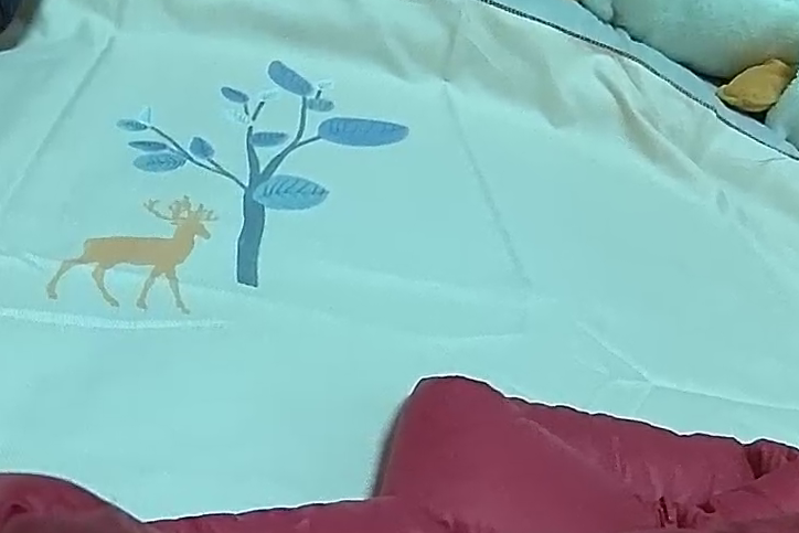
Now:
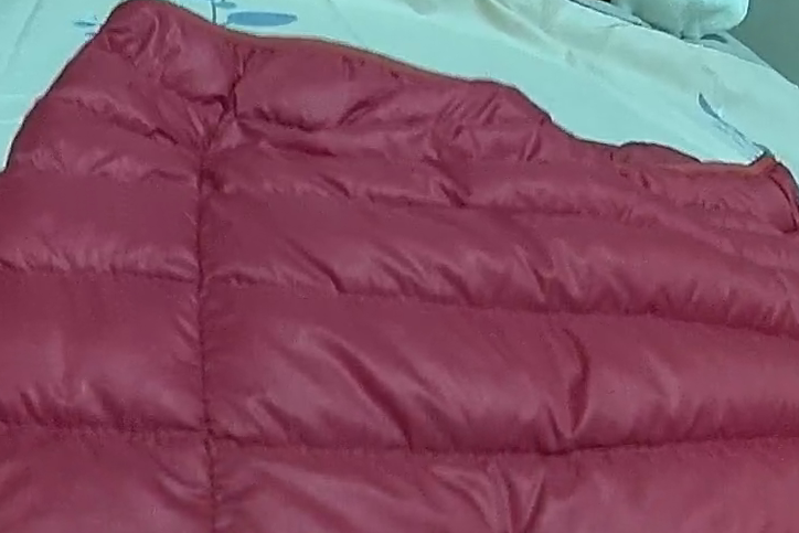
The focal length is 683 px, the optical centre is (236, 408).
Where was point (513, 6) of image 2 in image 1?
[663, 127]
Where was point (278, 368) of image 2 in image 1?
out of view
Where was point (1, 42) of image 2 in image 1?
[20, 148]
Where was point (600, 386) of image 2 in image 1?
out of view
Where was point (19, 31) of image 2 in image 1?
[48, 129]
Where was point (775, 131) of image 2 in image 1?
out of view
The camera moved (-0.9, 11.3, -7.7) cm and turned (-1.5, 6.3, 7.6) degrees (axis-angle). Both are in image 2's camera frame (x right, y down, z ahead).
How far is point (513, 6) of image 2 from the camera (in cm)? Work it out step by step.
Same point in image 1: (663, 127)
Lens distortion: too large to triangulate
Estimated depth ≈ 53.7 cm
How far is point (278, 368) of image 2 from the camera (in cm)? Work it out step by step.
Same point in image 1: out of view, so can't triangulate
Estimated depth ≈ 12.0 cm
